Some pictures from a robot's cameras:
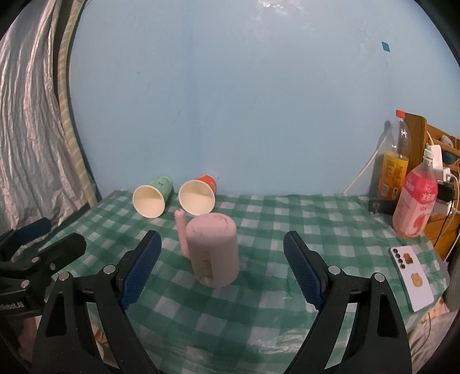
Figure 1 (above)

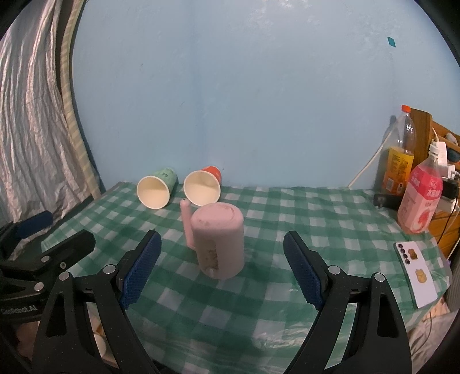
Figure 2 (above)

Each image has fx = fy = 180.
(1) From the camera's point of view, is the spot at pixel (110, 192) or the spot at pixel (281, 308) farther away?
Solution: spot at pixel (110, 192)
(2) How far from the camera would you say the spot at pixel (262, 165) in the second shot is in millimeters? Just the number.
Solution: 465
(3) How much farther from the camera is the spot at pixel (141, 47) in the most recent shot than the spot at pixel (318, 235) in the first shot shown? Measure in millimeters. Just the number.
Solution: 50
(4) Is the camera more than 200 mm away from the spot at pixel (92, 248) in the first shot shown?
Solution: yep
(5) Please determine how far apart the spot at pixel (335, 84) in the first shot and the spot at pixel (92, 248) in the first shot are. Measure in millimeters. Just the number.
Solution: 698
